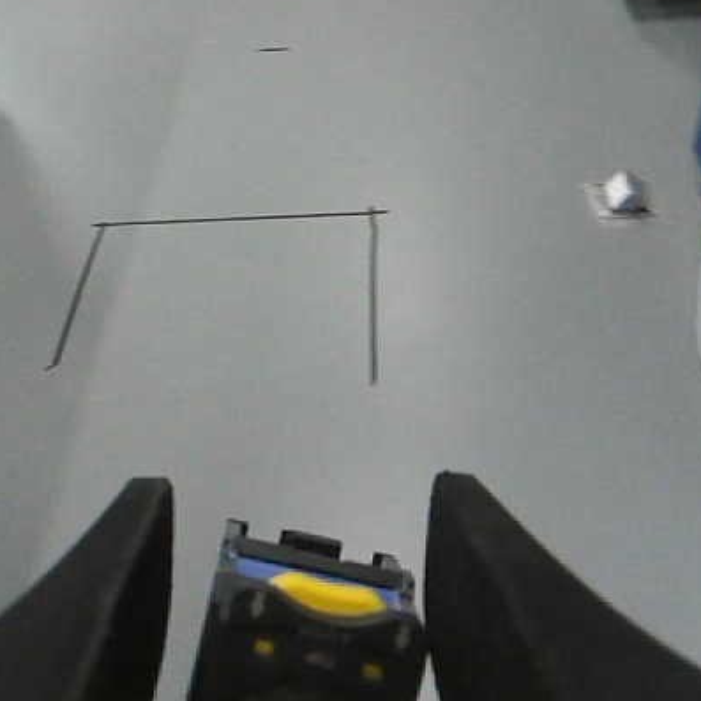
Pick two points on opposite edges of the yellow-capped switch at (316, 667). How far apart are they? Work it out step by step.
Actual span: about 2.8 cm
Opposite edges: (200, 646), (419, 687)
Span in the image = sqrt((419 - 200)^2 + (687 - 646)^2) = 223 px
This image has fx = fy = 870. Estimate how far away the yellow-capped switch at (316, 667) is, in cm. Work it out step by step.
Distance = focal length * actual span / span in the image = 870 * 2.8 / 223 = 10.9 cm
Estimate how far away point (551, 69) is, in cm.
220.5
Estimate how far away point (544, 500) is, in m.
1.339
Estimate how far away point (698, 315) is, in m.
1.579
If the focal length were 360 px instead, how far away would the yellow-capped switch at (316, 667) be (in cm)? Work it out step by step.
Distance = focal length * actual span / span in the image = 360 * 2.8 / 223 = 4.5 cm
